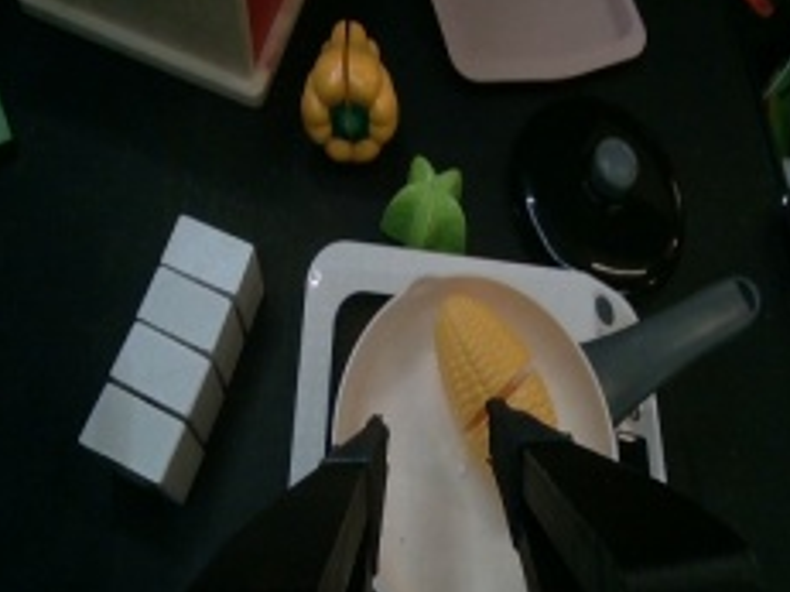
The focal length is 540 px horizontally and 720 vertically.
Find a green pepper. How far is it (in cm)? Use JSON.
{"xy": [418, 207], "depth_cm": 27.9}
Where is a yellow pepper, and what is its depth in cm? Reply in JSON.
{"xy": [350, 94], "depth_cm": 27.9}
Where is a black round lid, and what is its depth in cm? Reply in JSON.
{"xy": [620, 186], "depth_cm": 30.4}
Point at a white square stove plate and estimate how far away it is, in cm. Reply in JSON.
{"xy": [357, 306], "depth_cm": 25.2}
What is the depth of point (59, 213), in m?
0.267
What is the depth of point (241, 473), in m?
0.246
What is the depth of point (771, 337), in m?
0.315
